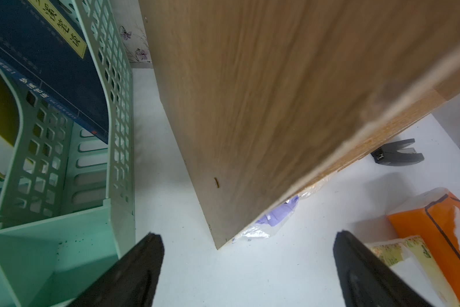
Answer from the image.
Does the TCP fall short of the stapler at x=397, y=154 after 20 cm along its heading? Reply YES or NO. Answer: YES.
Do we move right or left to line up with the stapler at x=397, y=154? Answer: Right.
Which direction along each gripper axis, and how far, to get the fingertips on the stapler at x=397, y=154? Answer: 30.1 cm to the right / 13.3 cm down / 27.2 cm forward.
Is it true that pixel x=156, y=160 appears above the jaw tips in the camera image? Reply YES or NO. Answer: YES.
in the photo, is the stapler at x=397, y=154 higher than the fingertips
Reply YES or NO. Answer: YES.
